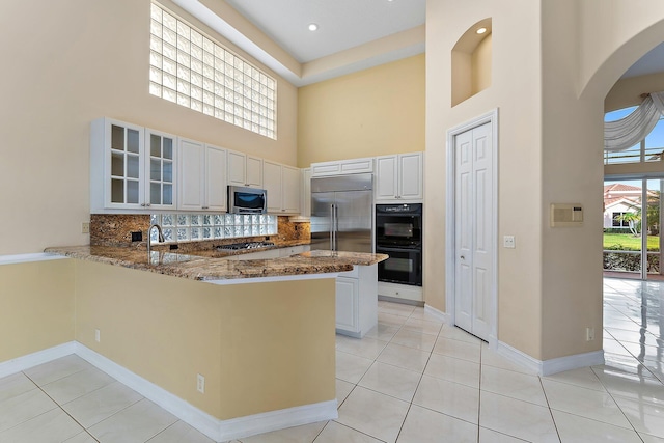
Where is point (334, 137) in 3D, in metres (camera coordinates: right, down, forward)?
(0.05, -1.69, 5.55)

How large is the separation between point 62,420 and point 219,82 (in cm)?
435

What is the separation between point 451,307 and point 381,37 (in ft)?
14.7

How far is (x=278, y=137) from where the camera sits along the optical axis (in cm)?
548

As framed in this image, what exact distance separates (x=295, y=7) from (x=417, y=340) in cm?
479

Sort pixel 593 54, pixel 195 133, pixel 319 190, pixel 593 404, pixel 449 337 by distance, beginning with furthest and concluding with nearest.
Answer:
1. pixel 319 190
2. pixel 195 133
3. pixel 449 337
4. pixel 593 54
5. pixel 593 404

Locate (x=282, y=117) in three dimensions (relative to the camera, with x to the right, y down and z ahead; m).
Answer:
(-1.00, -2.10, 5.61)

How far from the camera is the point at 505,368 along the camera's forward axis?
2.47m

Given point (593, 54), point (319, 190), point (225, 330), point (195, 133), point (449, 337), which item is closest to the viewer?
point (225, 330)

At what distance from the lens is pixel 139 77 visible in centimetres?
332

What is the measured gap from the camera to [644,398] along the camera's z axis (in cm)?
204

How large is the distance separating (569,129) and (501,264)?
1348 mm

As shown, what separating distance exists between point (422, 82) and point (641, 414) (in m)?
4.67

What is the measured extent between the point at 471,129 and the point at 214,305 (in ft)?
10.6

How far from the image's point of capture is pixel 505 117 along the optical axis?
2715mm

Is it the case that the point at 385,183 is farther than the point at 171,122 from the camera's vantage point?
Yes

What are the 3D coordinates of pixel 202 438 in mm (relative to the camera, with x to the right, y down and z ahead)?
(-773, 1298, 1658)

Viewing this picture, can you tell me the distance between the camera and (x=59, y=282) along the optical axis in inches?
107

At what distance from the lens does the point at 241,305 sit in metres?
1.65

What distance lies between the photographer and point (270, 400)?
5.67 feet

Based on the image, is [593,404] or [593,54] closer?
[593,404]

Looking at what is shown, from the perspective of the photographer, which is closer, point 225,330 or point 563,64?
point 225,330

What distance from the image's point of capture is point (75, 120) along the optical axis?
9.12 ft
